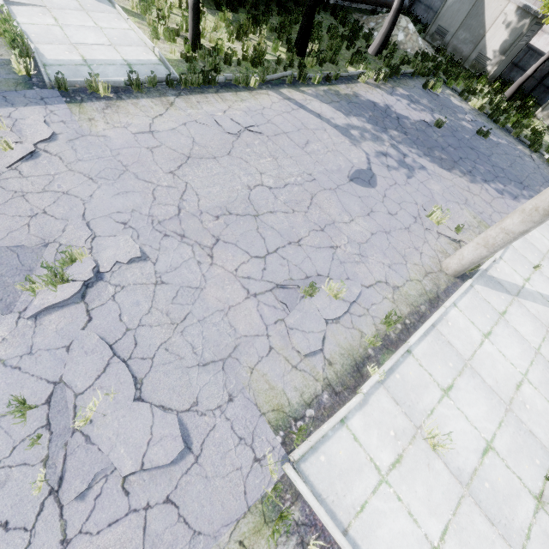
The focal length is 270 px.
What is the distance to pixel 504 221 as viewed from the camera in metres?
5.57

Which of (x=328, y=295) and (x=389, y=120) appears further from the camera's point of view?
(x=389, y=120)

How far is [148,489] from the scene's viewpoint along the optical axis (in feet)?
10.6

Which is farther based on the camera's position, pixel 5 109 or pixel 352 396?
pixel 5 109

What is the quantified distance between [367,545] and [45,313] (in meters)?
5.34

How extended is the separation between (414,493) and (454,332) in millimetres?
3233

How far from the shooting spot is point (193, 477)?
3.40m

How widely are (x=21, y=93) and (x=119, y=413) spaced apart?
7.10 m

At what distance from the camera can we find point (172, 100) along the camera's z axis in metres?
7.31

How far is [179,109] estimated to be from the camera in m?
7.20

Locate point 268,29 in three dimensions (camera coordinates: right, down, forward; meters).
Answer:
(-0.24, -10.41, 11.66)

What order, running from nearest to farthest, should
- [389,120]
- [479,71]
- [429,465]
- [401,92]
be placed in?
[429,465] → [389,120] → [401,92] → [479,71]

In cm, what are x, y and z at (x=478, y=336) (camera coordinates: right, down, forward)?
(444, 136, 598)

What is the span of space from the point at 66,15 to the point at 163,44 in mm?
2659

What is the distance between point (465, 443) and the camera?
4633mm

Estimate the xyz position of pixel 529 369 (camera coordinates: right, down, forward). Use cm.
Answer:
(550, 204, 591)

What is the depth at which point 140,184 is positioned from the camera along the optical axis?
5555mm

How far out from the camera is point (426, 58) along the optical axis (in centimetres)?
1577

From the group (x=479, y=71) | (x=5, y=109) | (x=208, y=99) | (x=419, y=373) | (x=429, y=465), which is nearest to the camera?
(x=429, y=465)

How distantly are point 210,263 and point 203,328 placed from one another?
124 centimetres

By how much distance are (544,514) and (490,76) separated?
2290cm

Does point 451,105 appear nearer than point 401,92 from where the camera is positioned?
No

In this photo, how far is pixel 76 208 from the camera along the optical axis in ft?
16.0
